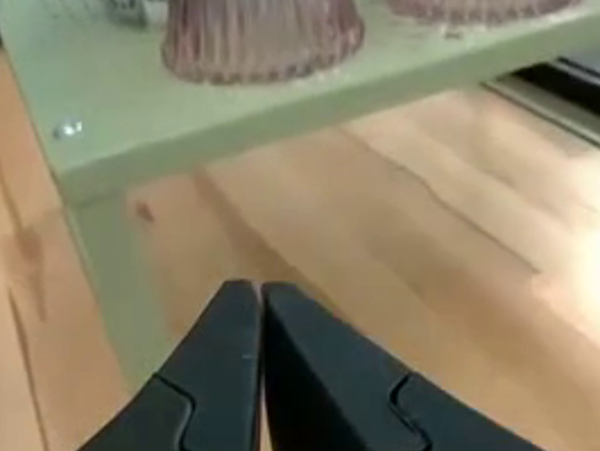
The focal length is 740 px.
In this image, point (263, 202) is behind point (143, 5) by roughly 15.6 centimeters.
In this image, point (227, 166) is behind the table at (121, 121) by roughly 24.6 centimeters.
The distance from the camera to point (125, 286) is 22.7 centimeters.
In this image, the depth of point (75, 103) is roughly 22.8 centimeters.
